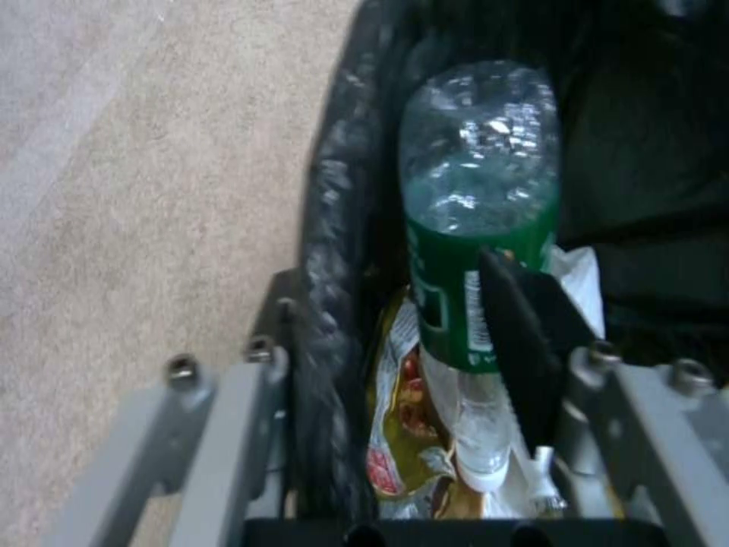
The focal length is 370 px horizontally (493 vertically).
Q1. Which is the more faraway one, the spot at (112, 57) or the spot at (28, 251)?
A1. Given the spot at (112, 57) and the spot at (28, 251), the farther one from the lens is the spot at (112, 57).

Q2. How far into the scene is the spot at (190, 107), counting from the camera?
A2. The depth of the spot at (190, 107) is 0.376 m.

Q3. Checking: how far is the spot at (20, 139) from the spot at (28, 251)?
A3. The actual distance between the spot at (20, 139) and the spot at (28, 251) is close to 0.092 m.

